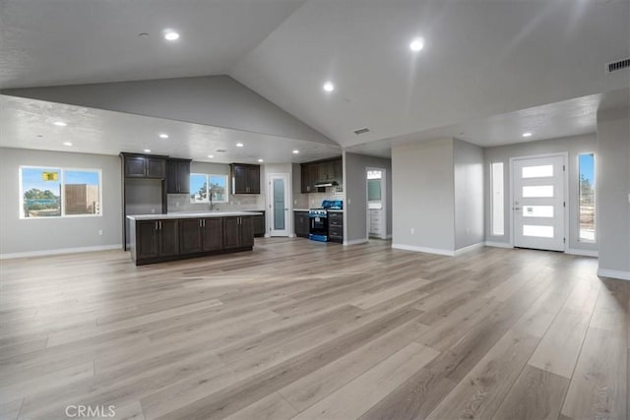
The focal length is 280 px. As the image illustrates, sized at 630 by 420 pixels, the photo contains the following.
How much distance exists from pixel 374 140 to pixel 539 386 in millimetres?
4870

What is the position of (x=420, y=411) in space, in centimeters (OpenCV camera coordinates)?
(58, 110, 152)

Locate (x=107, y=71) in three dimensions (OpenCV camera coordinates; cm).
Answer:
(-254, -170, 342)

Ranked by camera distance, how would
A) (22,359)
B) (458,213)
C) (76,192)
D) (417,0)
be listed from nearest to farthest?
(22,359)
(417,0)
(458,213)
(76,192)

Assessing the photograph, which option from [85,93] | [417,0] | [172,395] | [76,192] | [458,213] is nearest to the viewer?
[172,395]

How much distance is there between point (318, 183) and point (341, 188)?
80 centimetres

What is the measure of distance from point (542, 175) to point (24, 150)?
11175 millimetres

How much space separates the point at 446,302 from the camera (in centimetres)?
309

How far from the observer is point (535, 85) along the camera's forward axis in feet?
11.4

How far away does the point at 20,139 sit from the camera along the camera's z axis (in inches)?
206

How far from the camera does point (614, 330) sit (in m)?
2.40

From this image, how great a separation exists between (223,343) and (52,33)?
3110 millimetres

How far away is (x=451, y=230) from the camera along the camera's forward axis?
555 centimetres

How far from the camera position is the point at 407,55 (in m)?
3.55

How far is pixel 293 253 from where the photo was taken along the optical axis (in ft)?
20.2

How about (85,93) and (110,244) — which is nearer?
(85,93)

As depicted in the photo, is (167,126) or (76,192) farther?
(76,192)

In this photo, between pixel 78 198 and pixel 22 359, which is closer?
pixel 22 359

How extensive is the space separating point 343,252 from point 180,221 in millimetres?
3412

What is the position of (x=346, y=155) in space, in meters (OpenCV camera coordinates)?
(0.82, -1.39, 7.17)

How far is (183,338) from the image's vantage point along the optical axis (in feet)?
7.75

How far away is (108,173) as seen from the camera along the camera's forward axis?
699 centimetres

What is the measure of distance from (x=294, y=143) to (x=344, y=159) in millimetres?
1651
